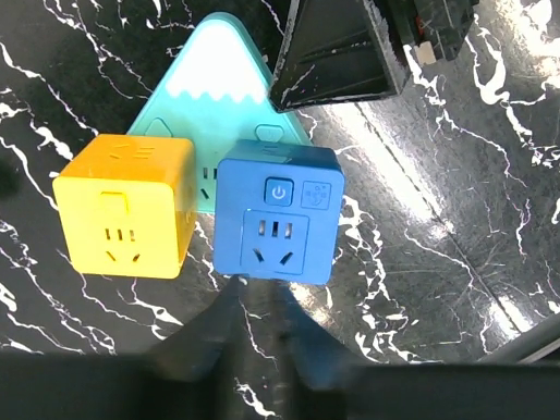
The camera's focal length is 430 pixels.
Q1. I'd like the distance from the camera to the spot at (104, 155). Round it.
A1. Approximately 22 centimetres.

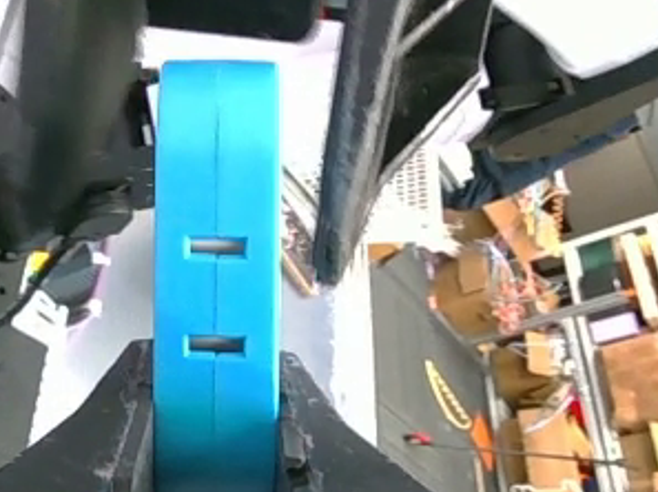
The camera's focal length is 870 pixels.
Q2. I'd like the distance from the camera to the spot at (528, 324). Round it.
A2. Approximately 401 centimetres.

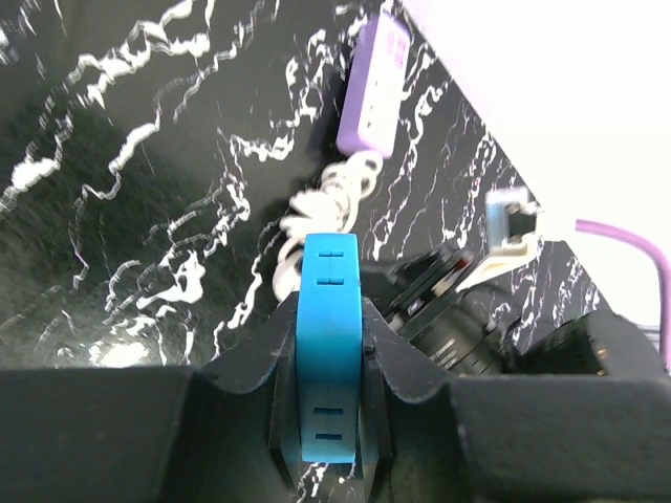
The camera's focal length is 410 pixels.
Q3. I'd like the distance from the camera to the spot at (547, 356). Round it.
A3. Approximately 23 centimetres.

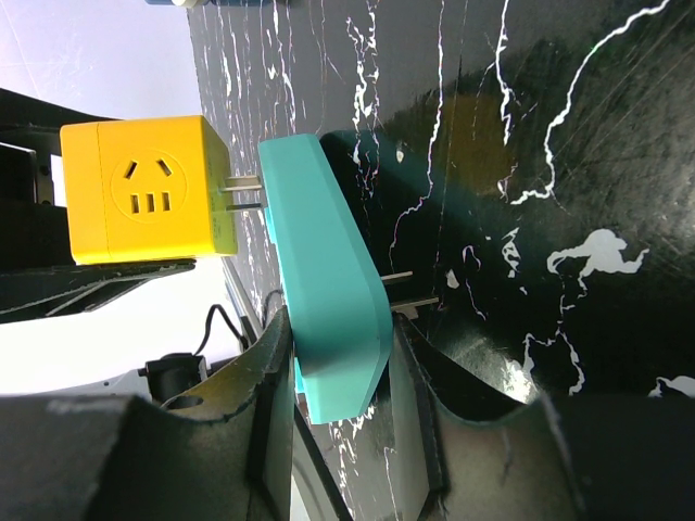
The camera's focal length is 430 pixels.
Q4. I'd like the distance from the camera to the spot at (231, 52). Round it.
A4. Approximately 37 centimetres.

